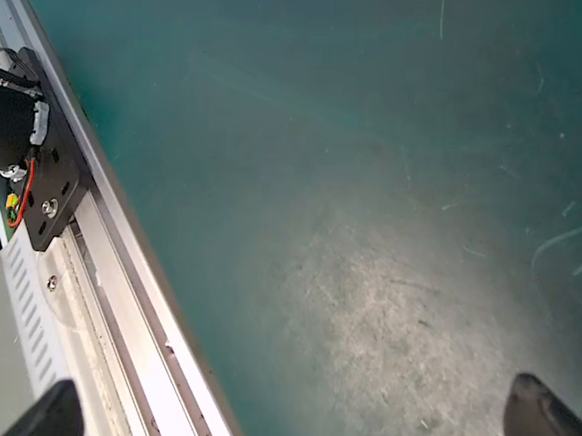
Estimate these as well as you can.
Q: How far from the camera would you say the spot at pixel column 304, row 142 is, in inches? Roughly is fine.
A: Approximately 10 inches.
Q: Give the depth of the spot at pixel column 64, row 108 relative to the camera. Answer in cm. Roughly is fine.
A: 40 centimeters or so.
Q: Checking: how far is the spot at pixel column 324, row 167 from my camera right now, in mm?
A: It's 241 millimeters away.
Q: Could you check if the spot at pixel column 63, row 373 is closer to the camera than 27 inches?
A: yes
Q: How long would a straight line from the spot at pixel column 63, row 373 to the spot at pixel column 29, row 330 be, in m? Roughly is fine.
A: Looks like 0.06 meters.
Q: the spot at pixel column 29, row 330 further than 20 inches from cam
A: no
